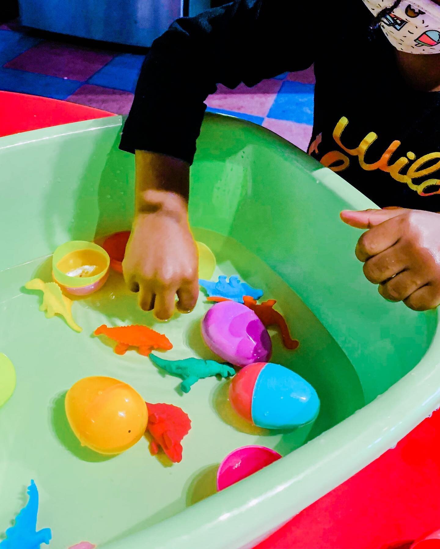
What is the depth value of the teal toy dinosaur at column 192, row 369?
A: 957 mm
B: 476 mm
B
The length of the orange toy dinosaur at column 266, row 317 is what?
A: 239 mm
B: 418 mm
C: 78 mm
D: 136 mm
C
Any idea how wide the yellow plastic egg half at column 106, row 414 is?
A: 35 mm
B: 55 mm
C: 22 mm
B
